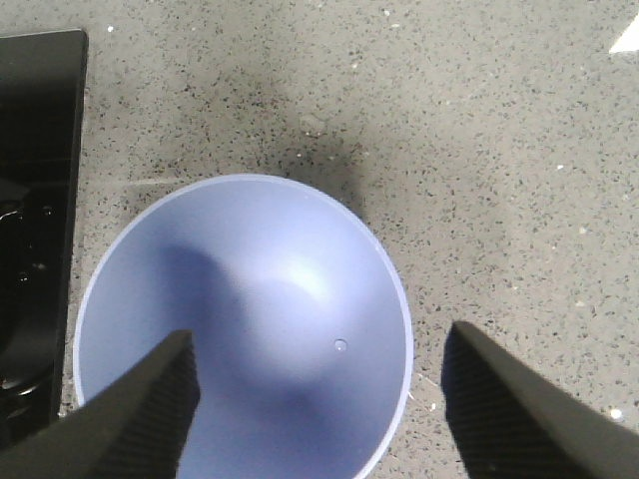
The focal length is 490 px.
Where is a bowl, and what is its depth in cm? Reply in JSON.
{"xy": [256, 263], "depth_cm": 27.7}
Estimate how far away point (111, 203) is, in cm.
31.0
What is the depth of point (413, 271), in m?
0.276
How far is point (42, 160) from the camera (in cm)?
31.7
